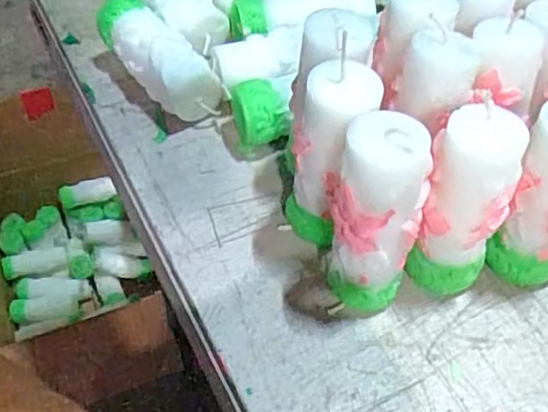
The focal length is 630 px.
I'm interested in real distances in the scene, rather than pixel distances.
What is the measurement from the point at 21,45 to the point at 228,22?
5.271 feet

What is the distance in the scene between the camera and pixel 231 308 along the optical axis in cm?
33.8

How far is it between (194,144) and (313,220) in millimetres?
115

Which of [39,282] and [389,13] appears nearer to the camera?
[389,13]

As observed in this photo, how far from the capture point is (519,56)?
318 millimetres

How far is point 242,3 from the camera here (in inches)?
18.26

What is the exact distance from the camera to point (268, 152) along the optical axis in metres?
0.41

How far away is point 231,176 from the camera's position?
39.9cm

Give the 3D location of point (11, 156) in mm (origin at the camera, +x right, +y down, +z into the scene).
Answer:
(-507, -96, 1252)

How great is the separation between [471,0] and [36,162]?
1.07 metres

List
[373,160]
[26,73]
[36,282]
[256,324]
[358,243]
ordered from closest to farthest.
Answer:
[373,160]
[358,243]
[256,324]
[36,282]
[26,73]

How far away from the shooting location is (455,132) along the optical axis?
0.29 metres

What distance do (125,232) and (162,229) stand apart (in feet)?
2.94

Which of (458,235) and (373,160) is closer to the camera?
(373,160)

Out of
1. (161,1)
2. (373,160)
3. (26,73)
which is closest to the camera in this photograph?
(373,160)

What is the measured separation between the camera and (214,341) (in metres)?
0.33

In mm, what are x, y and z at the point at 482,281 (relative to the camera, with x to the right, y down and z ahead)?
(116, 42, 346)

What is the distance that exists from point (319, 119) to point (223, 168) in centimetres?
12.5

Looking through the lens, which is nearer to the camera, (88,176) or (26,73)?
(88,176)

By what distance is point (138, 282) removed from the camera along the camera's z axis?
3.995 ft

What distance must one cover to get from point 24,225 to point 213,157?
0.95 metres

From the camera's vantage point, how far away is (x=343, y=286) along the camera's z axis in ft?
1.07

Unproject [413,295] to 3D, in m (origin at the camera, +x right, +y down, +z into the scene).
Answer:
(0.076, 0.049, 0.342)
